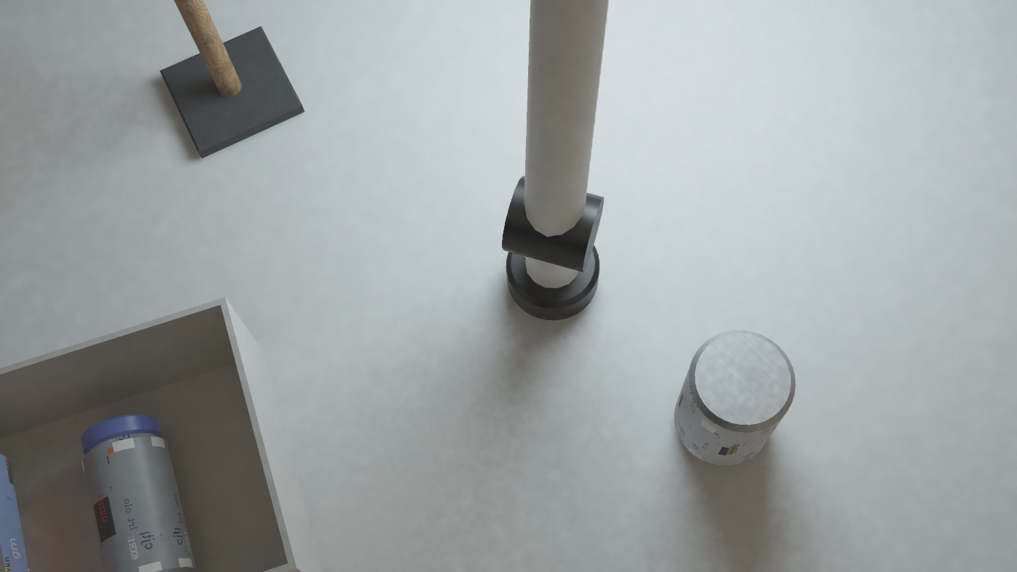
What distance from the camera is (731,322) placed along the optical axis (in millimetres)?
958

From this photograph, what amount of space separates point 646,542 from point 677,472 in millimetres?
59

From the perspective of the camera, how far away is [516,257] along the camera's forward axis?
3.107 feet

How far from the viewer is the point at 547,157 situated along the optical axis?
2.506 ft

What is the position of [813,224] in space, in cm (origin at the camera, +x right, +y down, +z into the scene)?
(25.2, -5.1, 98.8)

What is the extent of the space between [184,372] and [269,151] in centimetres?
21.0

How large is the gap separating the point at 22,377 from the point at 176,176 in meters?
0.242

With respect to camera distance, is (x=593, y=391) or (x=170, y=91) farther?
(x=170, y=91)

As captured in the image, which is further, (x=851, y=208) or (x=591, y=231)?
(x=851, y=208)

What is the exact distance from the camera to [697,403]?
2.705 feet

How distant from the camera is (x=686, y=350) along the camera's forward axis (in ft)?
3.120

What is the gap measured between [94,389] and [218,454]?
106mm

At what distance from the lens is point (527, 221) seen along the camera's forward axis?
0.850 meters

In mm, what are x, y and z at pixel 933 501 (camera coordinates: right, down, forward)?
(320, 162, 901)

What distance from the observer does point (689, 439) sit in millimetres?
895

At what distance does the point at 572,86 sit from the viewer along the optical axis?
2.283 feet

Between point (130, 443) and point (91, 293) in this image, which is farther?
point (91, 293)
